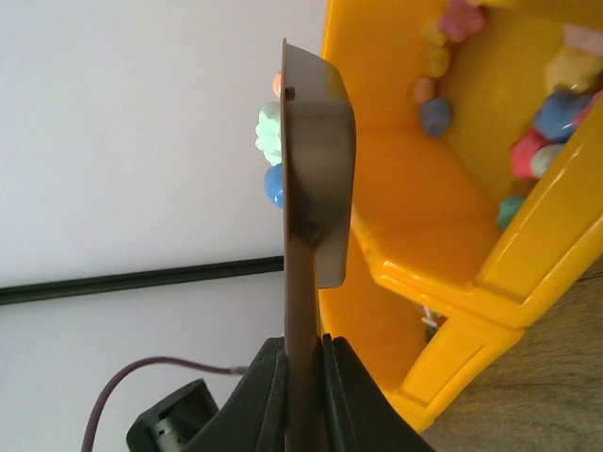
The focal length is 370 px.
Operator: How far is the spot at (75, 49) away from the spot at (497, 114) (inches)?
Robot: 14.1
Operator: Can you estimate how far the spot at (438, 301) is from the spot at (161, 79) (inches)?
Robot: 14.1
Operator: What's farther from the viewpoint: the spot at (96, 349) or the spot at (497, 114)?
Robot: spot at (96, 349)
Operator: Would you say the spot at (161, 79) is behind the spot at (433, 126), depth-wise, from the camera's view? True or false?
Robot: True.
